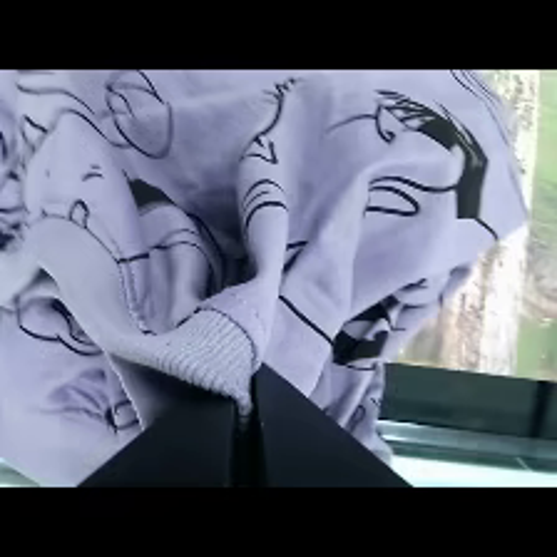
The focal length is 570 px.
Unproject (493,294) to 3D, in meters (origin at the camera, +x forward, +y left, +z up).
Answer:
(0.362, -0.160, 0.009)

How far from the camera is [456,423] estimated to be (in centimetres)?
38.3

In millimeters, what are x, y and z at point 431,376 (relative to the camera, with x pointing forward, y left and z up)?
(376, -125, -45)

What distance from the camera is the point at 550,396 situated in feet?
1.236

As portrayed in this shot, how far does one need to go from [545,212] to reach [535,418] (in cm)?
13.6

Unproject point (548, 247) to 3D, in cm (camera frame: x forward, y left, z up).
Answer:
(35.6, -19.0, 3.8)

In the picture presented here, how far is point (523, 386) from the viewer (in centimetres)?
37.6

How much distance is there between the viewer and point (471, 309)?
36.4cm

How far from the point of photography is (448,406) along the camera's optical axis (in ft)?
1.250

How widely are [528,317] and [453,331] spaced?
0.048 meters

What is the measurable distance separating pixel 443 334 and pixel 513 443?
93 millimetres

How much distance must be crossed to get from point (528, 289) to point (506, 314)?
20mm

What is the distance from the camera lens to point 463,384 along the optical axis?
377 mm

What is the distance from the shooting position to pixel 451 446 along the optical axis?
15.13 inches

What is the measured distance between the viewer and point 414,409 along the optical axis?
1.250 ft

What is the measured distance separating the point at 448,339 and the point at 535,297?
0.060m

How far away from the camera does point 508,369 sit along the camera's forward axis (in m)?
0.373
